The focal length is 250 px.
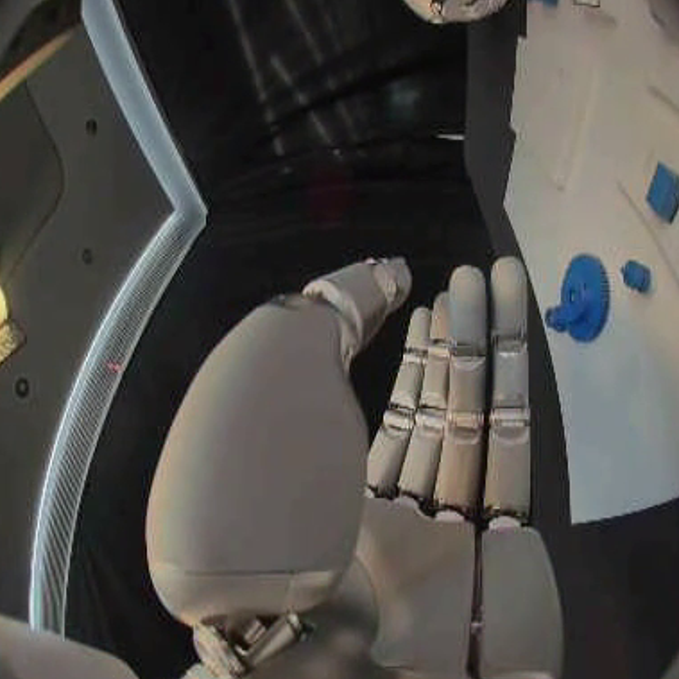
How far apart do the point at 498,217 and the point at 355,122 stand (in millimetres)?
1123

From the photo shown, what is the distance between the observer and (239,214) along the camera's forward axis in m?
1.56

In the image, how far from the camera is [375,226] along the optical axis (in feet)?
3.56

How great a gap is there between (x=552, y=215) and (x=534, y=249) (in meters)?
0.06

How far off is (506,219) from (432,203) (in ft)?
2.73

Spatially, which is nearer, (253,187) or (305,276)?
(305,276)

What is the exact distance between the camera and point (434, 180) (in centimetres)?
114.2

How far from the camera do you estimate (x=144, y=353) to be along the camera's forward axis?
128.1 cm

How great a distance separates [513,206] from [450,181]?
989 mm

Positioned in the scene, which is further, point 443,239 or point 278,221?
point 278,221

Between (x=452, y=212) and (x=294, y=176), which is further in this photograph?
(x=294, y=176)

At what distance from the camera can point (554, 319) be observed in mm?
180

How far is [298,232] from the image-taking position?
124.1 cm

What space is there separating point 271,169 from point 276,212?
0.30m

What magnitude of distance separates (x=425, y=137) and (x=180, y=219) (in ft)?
5.70

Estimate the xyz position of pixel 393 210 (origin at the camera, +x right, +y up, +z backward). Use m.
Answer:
(0.256, 0.501, -1.101)

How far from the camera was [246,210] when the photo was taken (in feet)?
5.08

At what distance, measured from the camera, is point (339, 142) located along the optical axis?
4.038ft

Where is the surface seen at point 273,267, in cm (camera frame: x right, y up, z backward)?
(-33.1, 28.8, -117.8)

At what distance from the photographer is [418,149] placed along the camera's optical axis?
3.598 feet

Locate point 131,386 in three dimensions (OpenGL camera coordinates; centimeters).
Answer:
(-131.9, -21.8, -120.6)
